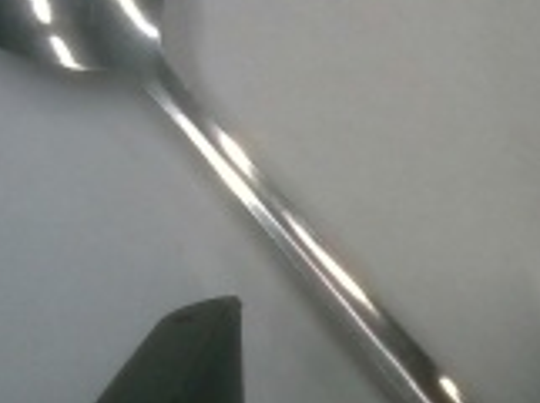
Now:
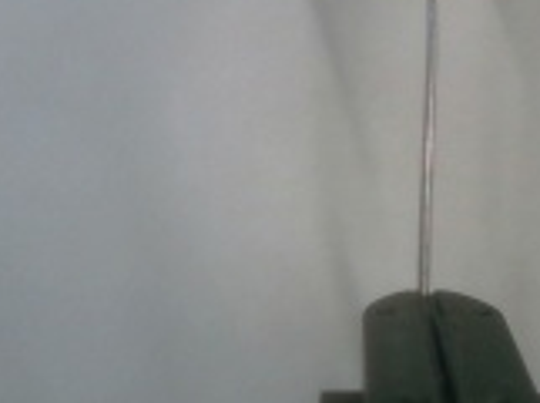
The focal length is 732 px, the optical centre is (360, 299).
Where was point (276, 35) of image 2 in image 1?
out of view
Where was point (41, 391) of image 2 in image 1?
out of view
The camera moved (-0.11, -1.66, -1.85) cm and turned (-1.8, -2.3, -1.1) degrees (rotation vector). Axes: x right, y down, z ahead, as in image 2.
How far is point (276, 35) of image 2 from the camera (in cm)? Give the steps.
In image 1: out of view, so can't triangulate
Depth by eye ~ 14.4 cm
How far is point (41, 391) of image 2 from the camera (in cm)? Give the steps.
In image 1: out of view, so can't triangulate
Depth by eye ~ 13.9 cm
